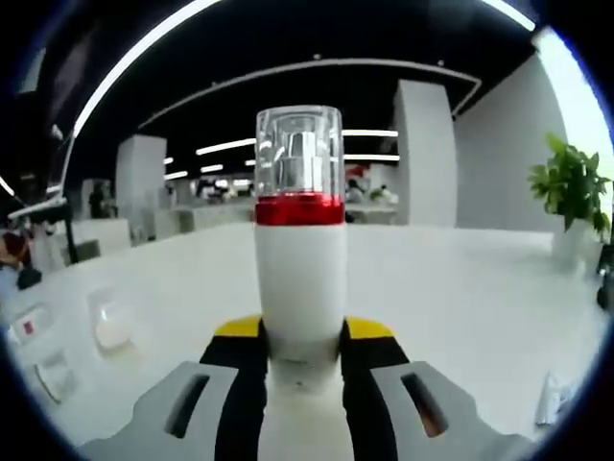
What's the z-distance of the spot at pixel column 408, row 175 from the camera? A rough figure will do. Tell me briefly.

Close to 2.4 m.

What's the z-distance of the spot at pixel column 248, row 155 from the camera? A rough figure will do. Tell me briefly.

Close to 4.3 m.

What's the z-distance of the spot at pixel column 438, row 185 from the camera? A rough figure will do. Tell me briefly.

Close to 2.3 m.

